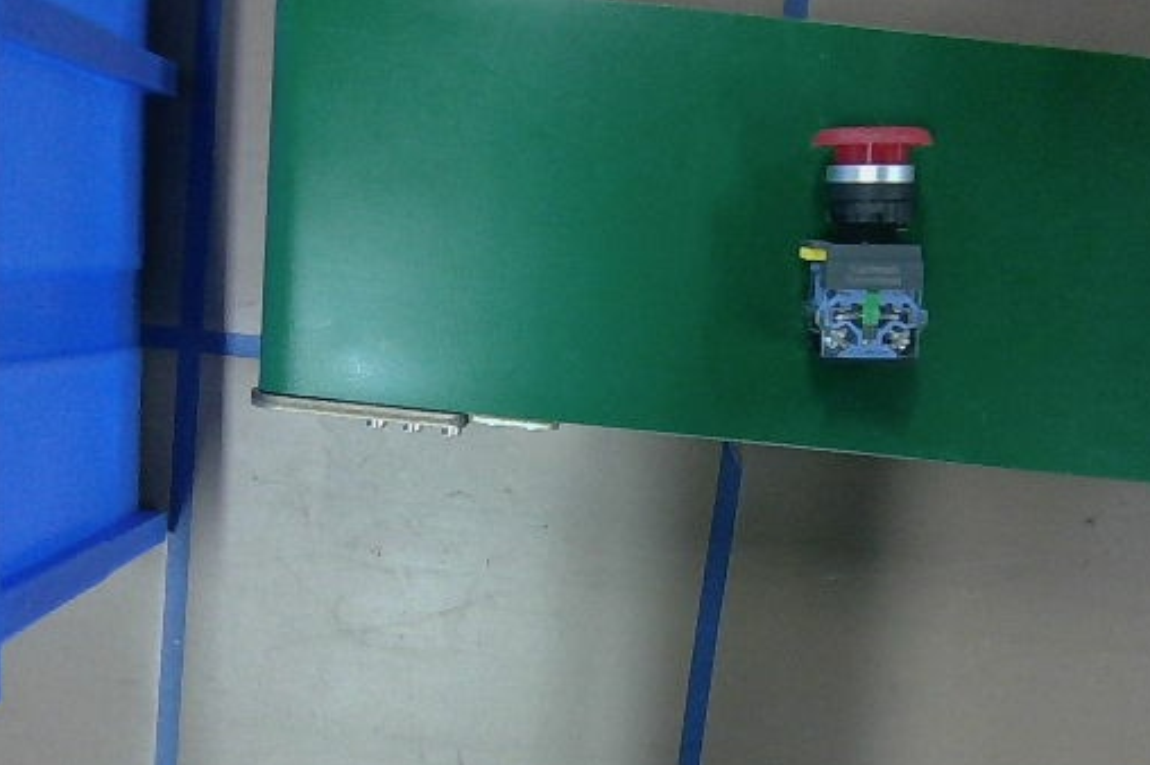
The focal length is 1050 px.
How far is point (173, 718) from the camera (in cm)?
48.2
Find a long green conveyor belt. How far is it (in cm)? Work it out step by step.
Location: (544, 200)
Opposite edges: (781, 442), (823, 25)
Apparent span = sqrt((823 - 781)^2 + (442 - 25)^2) = 419 px
Real span: about 14.8 cm
Distance = focal length * real span / apparent span = 1050 * 14.8 / 419 = 37.1 cm
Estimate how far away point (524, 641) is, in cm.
47.5
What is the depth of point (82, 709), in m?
0.48
